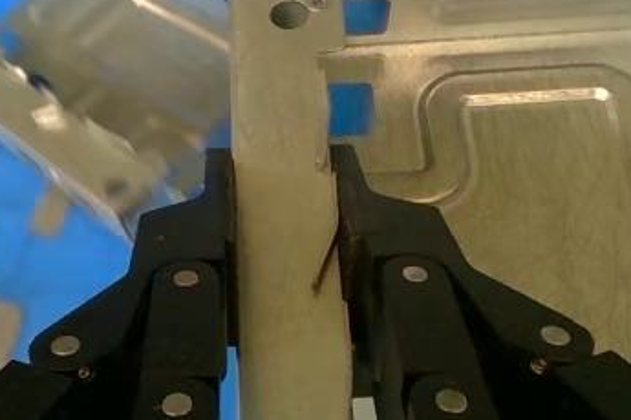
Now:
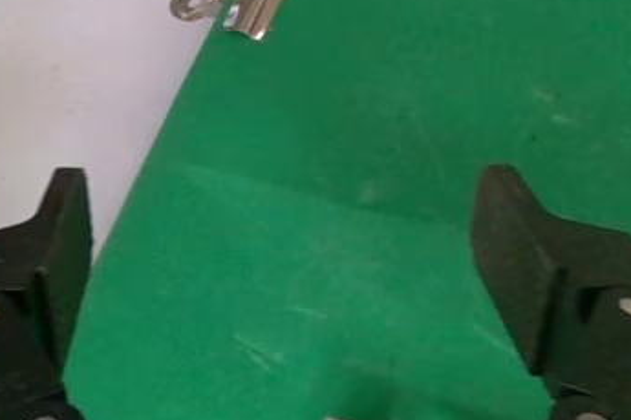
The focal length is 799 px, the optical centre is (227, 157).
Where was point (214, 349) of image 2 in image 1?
out of view
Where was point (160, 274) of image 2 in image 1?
out of view
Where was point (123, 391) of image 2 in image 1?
out of view
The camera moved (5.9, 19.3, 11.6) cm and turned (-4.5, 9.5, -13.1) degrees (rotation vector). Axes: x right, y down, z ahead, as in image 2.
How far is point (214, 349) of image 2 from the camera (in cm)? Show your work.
Match in image 1: out of view, so can't triangulate
Depth ≈ 26.1 cm
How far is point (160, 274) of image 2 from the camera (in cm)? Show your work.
Match in image 1: out of view, so can't triangulate
Depth ≈ 28.0 cm
